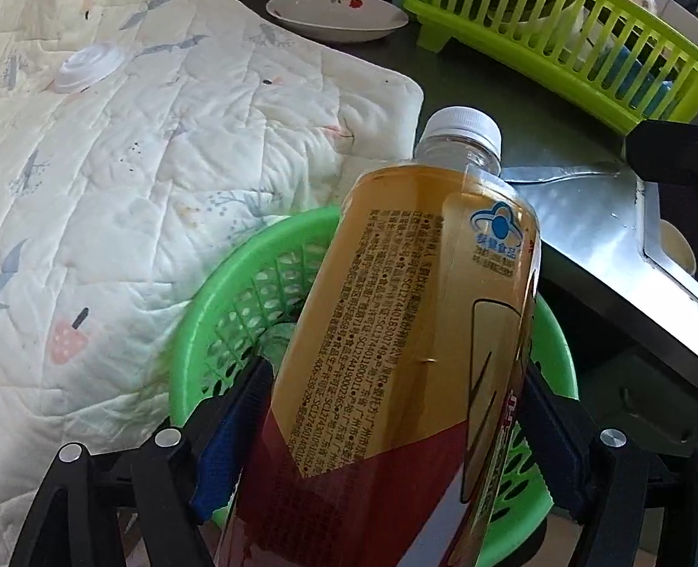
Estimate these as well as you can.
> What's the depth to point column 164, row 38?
12.9in
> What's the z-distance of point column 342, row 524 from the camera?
2.7in
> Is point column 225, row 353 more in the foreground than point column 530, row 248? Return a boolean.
false
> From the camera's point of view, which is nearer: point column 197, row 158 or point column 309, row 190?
point column 197, row 158
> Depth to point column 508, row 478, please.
8.9in
